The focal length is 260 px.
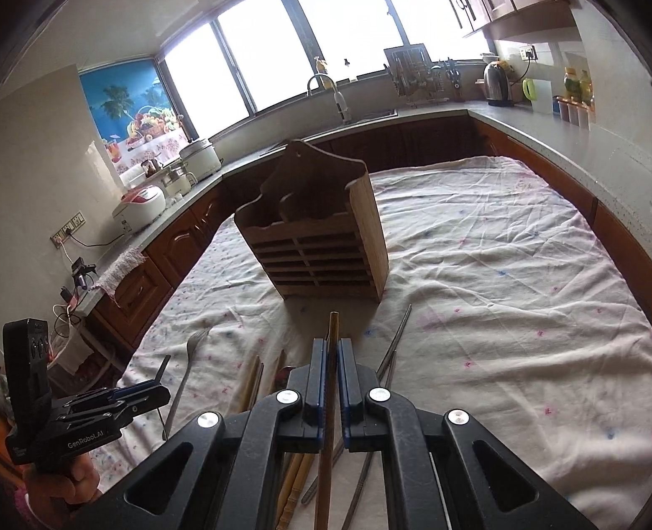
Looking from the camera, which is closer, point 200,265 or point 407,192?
point 407,192

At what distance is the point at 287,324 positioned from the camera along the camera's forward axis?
12.25 inches

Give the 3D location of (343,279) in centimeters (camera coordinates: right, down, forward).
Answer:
(2.0, 1.6, 28.6)

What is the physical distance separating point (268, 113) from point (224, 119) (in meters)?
0.55

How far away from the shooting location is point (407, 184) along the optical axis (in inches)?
19.67

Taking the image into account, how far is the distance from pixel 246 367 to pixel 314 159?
250 mm

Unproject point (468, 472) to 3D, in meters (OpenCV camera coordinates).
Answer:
(0.033, 0.047, 0.037)

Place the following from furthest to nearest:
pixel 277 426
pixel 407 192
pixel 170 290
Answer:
pixel 170 290
pixel 407 192
pixel 277 426

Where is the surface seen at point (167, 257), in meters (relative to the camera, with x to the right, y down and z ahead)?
(-0.756, -0.043, 1.061)

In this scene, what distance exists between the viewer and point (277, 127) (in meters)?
1.74

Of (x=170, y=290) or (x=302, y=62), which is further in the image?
(x=302, y=62)

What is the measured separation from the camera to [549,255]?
23.4cm

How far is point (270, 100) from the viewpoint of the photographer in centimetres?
176.8

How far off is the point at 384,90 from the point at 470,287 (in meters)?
1.63

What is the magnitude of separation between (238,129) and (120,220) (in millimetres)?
1182

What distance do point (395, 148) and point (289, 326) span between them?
3.688 ft

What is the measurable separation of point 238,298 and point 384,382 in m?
0.27

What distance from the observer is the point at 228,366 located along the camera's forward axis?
0.936ft

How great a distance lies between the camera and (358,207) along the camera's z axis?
0.772 ft

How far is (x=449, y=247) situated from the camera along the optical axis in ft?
1.04

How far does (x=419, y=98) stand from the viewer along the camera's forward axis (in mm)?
1251

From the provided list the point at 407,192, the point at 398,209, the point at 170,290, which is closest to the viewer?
the point at 398,209

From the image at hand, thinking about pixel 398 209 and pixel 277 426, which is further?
pixel 398 209
